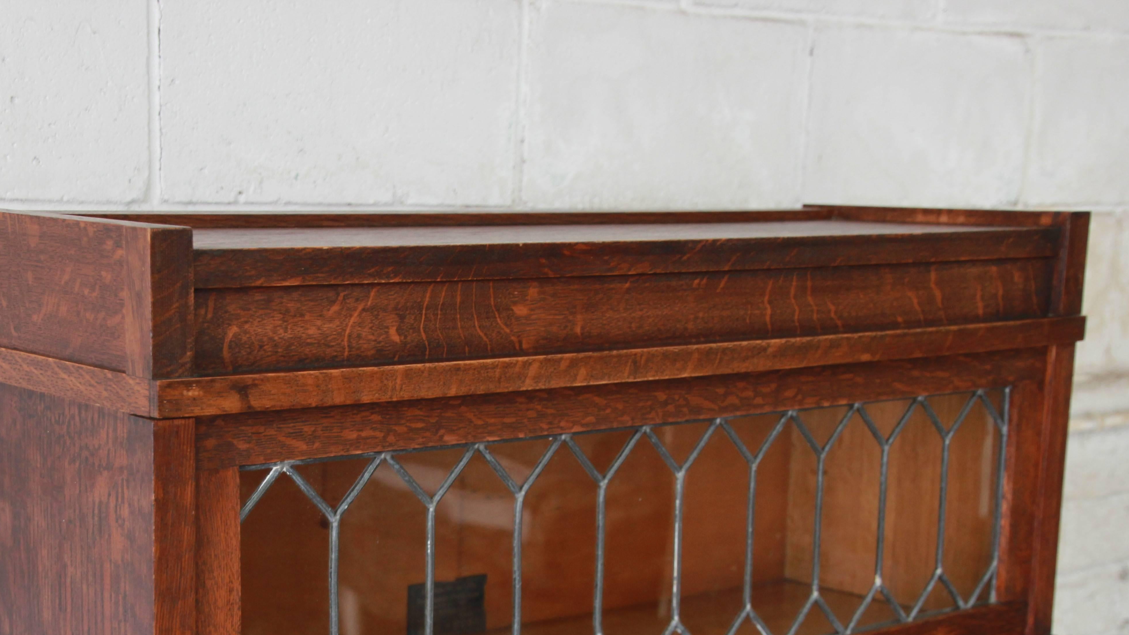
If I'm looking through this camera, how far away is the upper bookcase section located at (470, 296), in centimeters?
165.9 cm
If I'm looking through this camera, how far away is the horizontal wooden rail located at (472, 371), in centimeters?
165.4 cm
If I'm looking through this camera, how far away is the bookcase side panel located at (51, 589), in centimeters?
164.3 cm
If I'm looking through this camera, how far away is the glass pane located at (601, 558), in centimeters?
181.3 cm
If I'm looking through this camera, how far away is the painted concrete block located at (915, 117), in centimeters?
257.8 cm
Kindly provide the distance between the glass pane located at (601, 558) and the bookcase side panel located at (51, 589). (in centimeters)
44.3 cm
